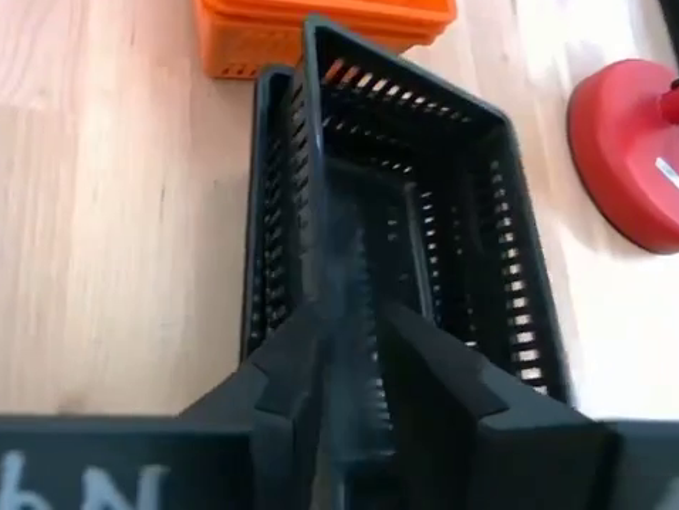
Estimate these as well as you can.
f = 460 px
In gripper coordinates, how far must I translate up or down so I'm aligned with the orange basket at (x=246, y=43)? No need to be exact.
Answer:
up 3 in
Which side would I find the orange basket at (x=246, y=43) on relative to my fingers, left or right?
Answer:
left
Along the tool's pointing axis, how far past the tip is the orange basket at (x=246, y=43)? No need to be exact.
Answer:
roughly 5 in
